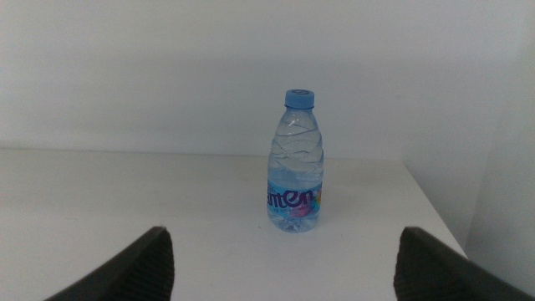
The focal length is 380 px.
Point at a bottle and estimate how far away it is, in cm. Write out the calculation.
Location: (293, 163)
Edges: (293, 231), (299, 89)
Size in pixels = √((299 − 293)² + (231 − 89)²) = 142 px
Actual size ≈ 16.9 cm
Distance from the camera = focal length × actual size / size in pixels = 380 × 16.9 / 142 = 45.2 cm
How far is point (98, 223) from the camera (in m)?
0.464
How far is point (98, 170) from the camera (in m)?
0.607
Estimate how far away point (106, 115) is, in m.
0.663
